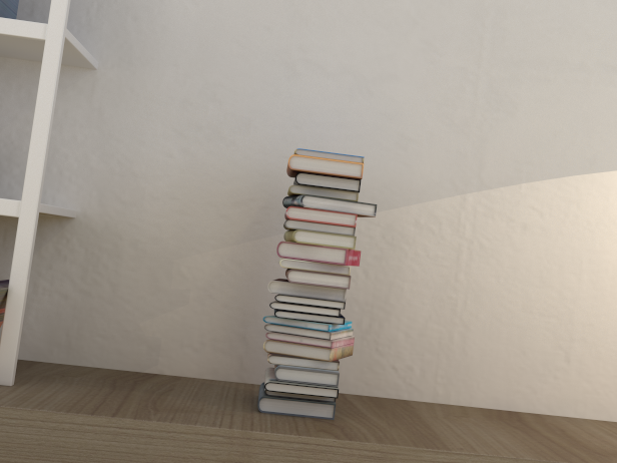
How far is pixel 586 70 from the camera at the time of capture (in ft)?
9.36

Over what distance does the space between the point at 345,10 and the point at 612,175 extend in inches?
40.3

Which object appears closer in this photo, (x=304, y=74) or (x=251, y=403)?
(x=251, y=403)

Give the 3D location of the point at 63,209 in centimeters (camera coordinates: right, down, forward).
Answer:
(-70, -6, 260)

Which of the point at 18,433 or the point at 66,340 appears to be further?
the point at 66,340

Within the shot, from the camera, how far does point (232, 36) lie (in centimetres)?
281

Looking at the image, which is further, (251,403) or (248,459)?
(251,403)

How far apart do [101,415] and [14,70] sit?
1.23 meters

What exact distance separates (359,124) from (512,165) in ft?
1.69

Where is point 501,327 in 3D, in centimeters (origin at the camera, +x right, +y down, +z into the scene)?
(62, 31, 282)

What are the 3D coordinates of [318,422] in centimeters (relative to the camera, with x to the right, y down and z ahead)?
(3, 48, 227)

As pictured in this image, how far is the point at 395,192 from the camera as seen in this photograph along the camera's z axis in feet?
9.24

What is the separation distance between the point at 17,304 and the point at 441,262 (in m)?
1.27

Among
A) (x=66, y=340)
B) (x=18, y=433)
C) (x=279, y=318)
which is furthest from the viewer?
(x=66, y=340)

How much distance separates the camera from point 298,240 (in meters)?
2.35

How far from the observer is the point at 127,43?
9.16 ft

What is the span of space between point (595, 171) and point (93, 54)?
1646mm

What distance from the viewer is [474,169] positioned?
2.83 metres

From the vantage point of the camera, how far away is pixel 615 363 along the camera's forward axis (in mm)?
2837

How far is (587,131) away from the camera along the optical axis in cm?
285

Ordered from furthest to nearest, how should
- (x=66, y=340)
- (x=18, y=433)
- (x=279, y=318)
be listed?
(x=66, y=340) → (x=279, y=318) → (x=18, y=433)

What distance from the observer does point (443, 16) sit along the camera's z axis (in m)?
2.84

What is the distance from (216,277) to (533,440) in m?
1.07
